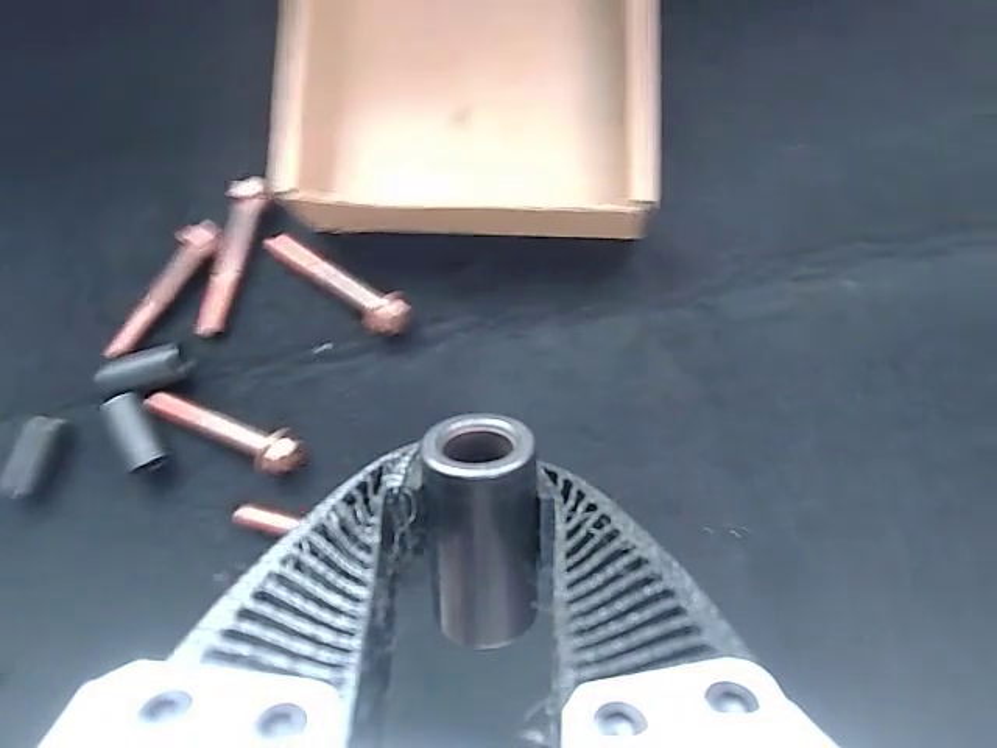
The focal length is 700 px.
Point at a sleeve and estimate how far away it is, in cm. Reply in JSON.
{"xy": [482, 532], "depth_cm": 11.9}
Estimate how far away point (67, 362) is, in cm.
33.7
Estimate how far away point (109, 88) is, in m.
0.363
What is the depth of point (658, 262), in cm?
31.8
